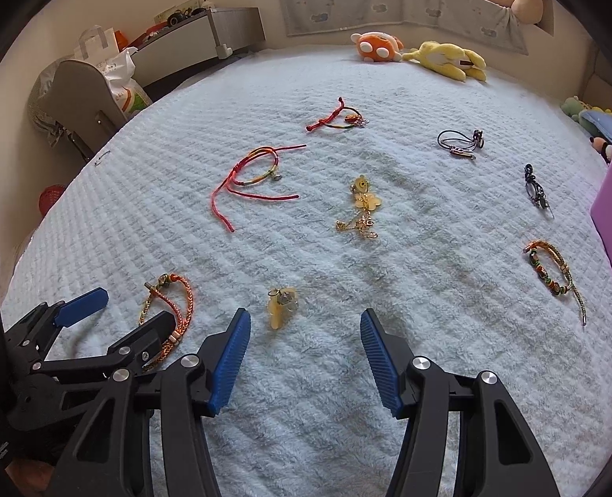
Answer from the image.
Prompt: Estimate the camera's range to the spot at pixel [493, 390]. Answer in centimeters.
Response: 5.3

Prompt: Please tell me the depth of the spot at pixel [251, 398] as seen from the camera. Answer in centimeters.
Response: 10.9

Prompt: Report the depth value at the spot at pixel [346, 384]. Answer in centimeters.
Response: 11.0

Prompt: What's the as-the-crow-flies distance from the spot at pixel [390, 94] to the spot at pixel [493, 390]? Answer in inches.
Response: 16.8

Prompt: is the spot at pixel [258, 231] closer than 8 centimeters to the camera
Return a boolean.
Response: false

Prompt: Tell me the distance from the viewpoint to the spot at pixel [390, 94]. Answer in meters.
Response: 0.335

